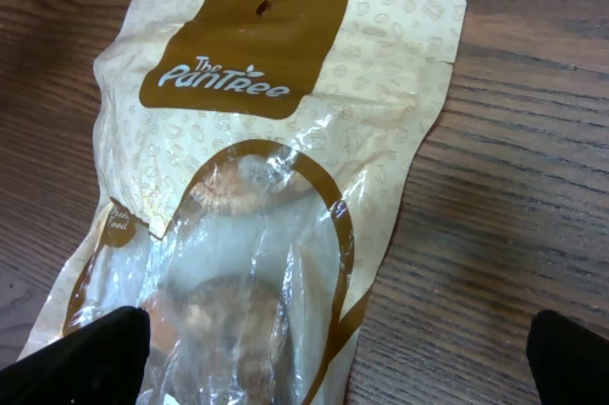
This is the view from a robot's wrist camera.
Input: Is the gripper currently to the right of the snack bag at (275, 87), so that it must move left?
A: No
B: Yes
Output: B
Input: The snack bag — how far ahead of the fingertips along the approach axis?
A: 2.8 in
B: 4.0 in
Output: A
